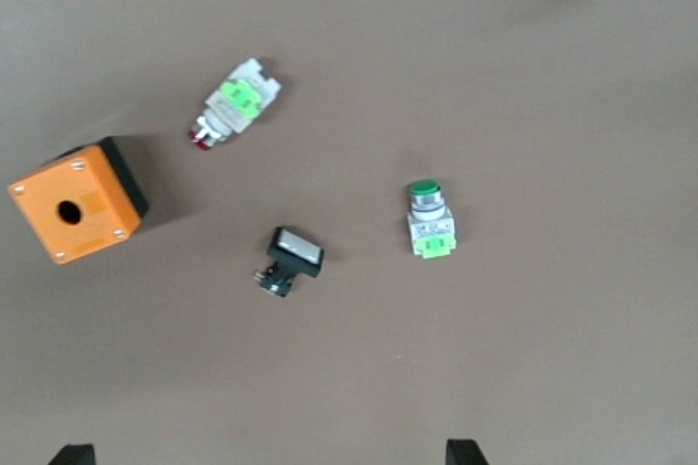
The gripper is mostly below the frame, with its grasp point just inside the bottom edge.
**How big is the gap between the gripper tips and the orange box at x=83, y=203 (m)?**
0.366 m

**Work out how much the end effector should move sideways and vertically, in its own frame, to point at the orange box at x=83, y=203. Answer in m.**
left: 0.175 m, up: 0.055 m

